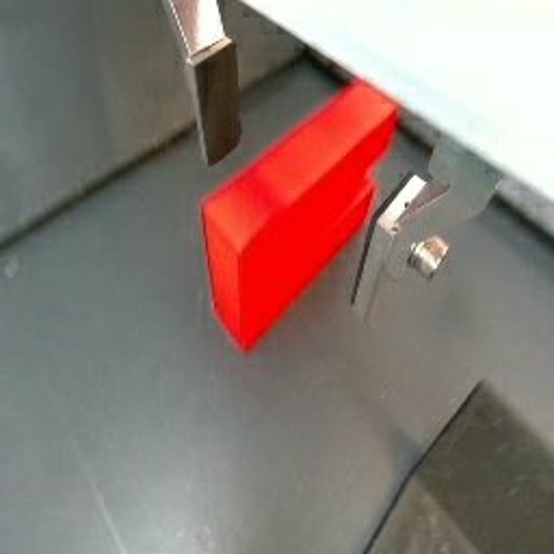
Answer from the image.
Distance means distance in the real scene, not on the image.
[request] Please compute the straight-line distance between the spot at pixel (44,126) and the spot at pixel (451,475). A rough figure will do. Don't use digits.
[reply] Two hundred forty-two millimetres
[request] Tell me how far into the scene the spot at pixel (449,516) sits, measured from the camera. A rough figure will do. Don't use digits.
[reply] One hundred thirty-four millimetres
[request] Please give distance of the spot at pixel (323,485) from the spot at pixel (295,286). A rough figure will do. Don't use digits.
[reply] Seventy-two millimetres
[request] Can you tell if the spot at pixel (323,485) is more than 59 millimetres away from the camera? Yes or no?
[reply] Yes
